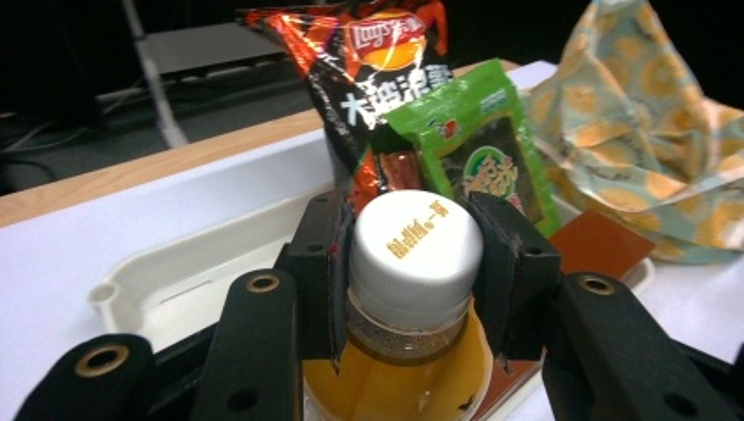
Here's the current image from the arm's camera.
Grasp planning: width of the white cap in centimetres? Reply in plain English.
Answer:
About 3 cm, judging by the image.
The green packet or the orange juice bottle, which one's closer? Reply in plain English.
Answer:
The orange juice bottle sits closer.
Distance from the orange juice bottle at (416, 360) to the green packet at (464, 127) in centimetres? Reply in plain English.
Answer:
Somewhere around 20 cm.
